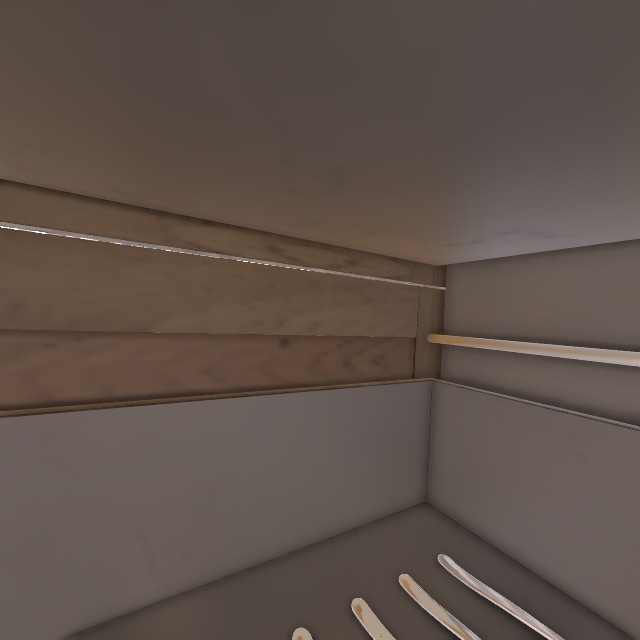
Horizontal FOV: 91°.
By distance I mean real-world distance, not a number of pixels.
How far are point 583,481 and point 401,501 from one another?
6.72 inches

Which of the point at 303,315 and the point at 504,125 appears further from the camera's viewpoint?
the point at 303,315

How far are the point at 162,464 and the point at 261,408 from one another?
0.078 m

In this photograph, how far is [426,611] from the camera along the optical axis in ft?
0.747

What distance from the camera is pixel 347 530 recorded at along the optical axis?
30.8 centimetres

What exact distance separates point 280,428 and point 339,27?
0.832ft

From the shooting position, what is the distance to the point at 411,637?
0.208 meters

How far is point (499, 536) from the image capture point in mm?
294

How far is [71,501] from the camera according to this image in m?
0.195

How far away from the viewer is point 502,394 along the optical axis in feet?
1.059

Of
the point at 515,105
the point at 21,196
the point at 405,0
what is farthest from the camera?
the point at 21,196

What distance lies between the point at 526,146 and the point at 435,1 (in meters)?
0.075

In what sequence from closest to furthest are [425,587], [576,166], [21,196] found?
[576,166], [21,196], [425,587]

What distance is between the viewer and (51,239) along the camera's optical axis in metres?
0.195

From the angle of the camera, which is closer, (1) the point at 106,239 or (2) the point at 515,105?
(2) the point at 515,105

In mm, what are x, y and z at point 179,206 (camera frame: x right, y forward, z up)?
(-95, 213, 77)

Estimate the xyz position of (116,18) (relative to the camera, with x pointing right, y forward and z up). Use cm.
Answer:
(-4.9, 7.7, 7.3)

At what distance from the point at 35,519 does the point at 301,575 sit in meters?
0.188

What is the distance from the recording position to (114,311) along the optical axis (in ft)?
0.700

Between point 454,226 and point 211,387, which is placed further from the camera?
point 211,387

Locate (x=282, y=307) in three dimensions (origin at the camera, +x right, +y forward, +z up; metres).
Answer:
(-0.033, 0.277, 0.011)

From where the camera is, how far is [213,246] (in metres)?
0.245

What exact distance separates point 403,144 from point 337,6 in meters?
0.061
